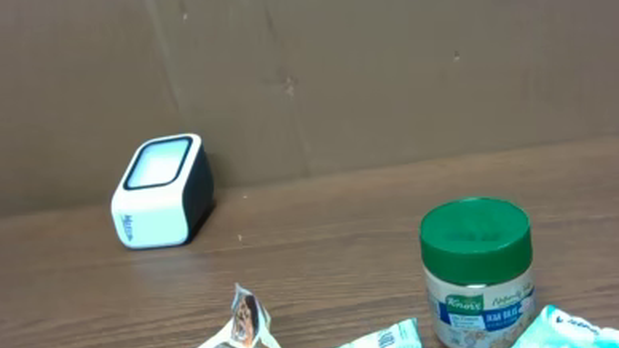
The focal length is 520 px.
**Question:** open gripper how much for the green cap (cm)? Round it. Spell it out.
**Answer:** Six centimetres

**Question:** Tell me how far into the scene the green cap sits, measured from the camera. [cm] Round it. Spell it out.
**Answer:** Thirty-two centimetres

